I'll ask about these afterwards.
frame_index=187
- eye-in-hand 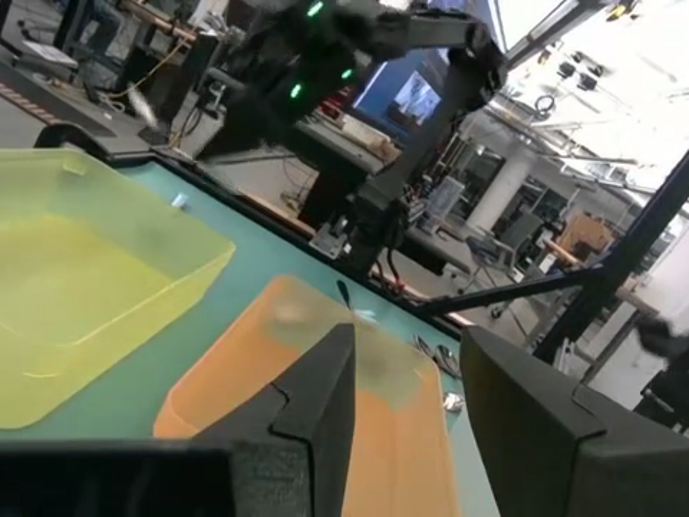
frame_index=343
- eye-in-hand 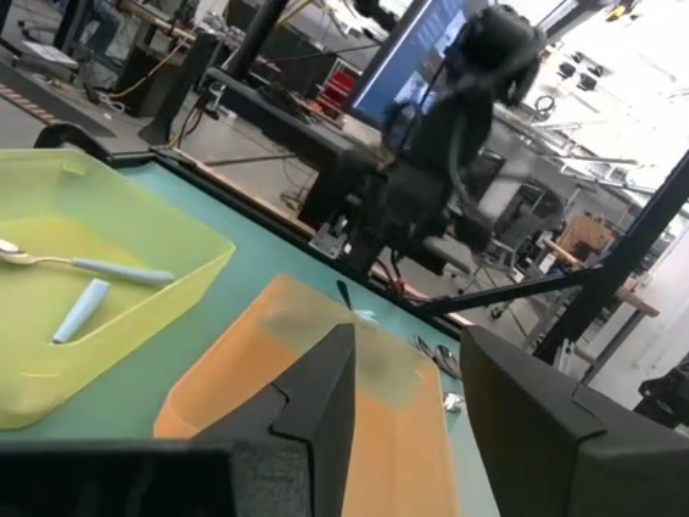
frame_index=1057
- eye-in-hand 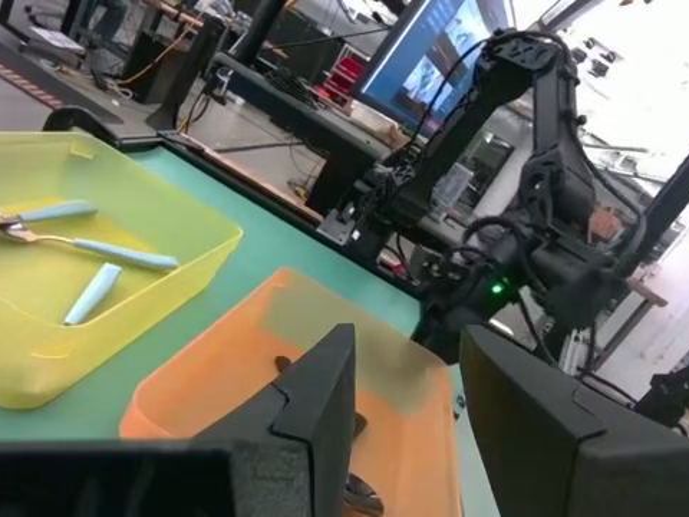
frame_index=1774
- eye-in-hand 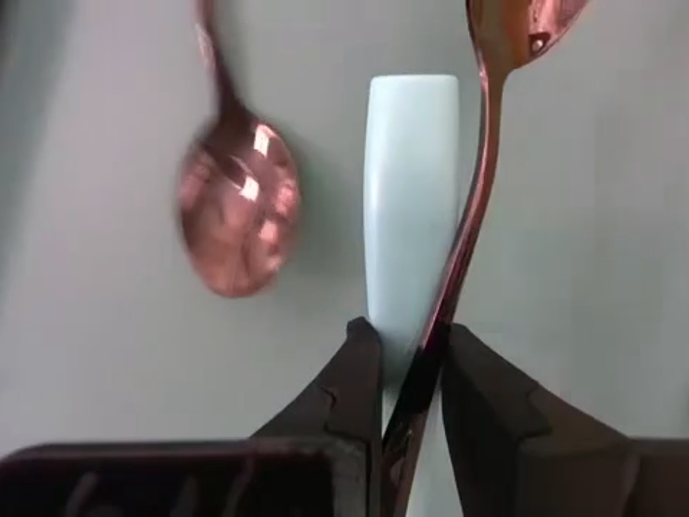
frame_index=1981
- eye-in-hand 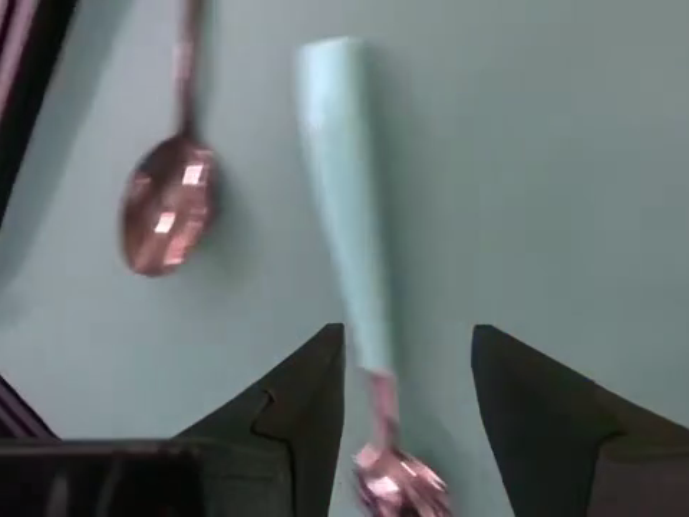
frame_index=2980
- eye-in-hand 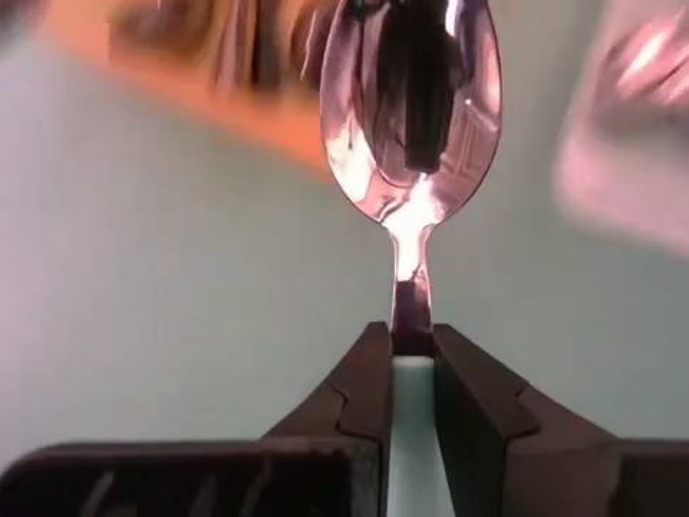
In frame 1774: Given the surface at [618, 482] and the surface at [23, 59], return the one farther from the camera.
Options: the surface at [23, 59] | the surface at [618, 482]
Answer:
the surface at [23, 59]
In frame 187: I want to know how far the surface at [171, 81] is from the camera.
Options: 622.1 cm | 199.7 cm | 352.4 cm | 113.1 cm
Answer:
352.4 cm
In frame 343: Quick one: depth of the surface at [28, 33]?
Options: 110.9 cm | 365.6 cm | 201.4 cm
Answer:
365.6 cm
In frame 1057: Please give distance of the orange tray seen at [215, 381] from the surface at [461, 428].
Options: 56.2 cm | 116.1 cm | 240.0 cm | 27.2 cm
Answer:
27.2 cm
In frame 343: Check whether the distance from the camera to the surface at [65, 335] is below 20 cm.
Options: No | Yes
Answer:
No
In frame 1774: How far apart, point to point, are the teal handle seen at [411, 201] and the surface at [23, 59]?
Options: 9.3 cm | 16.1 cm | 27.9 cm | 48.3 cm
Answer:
16.1 cm
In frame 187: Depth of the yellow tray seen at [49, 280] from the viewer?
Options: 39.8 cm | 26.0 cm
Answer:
39.8 cm
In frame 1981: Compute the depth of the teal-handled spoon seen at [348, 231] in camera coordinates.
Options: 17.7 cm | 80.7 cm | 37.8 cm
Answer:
17.7 cm
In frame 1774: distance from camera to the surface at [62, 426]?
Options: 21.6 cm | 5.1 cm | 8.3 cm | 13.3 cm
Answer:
21.6 cm
